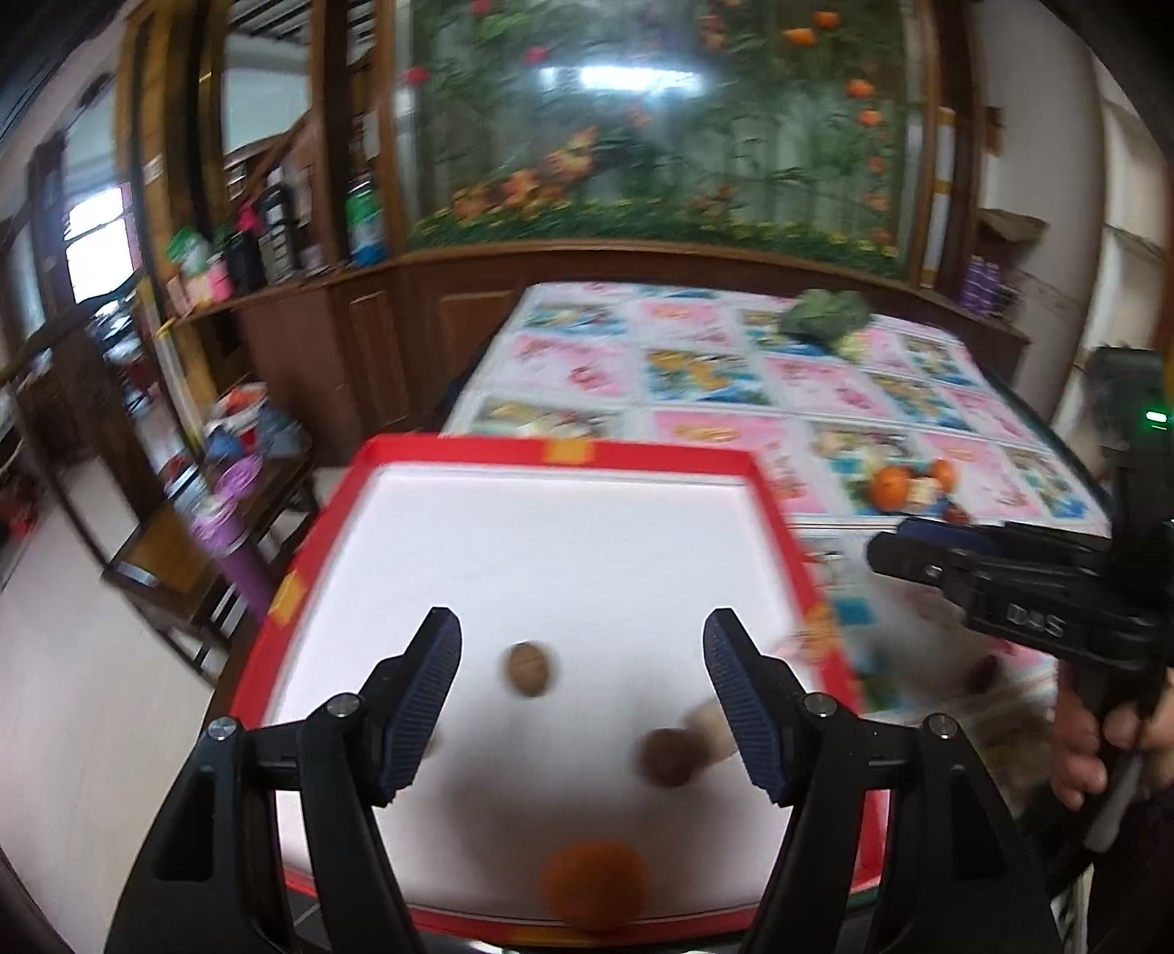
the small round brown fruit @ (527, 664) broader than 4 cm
nope
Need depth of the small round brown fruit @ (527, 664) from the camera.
17.0 cm, roughly.
